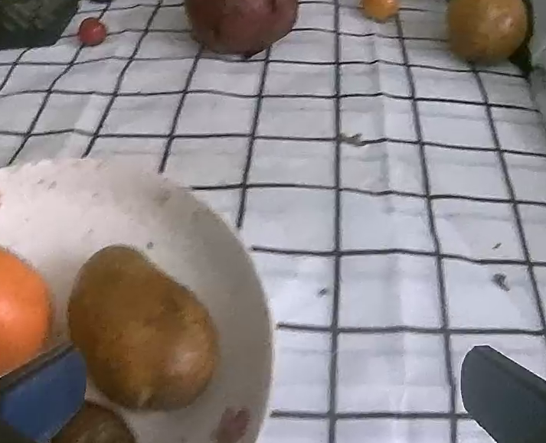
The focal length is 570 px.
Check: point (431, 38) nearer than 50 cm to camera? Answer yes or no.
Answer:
Yes.
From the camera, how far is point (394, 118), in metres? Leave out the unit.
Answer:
0.319
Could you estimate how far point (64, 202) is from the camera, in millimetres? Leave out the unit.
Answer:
261
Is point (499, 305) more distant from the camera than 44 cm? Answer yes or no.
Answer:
No.
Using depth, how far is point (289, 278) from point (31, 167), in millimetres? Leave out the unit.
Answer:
134
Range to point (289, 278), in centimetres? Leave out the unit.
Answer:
25.1
